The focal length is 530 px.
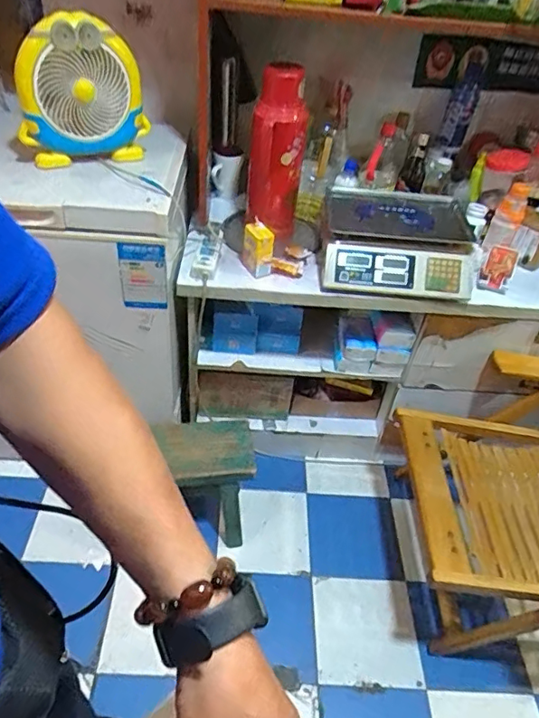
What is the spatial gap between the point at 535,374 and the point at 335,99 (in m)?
0.817

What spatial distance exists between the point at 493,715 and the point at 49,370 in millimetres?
1302

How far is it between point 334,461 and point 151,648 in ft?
2.292

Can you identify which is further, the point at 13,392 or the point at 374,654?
the point at 374,654

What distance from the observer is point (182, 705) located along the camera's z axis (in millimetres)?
272

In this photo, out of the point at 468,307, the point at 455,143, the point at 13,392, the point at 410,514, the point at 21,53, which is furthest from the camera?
the point at 410,514

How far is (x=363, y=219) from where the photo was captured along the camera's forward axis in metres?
1.304

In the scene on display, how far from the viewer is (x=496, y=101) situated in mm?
1242

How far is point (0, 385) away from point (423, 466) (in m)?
1.092

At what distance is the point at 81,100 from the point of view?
3.434 feet

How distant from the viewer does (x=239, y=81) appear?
1.255 meters

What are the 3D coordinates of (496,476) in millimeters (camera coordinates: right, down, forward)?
(606, 314, 1427)

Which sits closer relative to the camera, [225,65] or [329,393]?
[225,65]

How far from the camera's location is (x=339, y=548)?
139.9 centimetres

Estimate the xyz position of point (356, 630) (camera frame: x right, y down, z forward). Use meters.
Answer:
(0.209, 0.652, 1.260)

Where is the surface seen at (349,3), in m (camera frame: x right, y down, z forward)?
(0.163, -0.727, 1.091)

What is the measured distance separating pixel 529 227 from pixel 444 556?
0.766 m

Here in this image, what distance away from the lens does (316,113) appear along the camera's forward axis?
49.08 inches

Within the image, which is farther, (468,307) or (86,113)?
(468,307)

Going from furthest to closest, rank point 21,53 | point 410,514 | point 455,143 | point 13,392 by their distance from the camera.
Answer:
point 410,514 → point 455,143 → point 21,53 → point 13,392

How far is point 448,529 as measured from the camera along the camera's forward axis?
3.566 ft

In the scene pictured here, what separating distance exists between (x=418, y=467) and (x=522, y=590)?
31.9 cm

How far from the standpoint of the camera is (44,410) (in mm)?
303
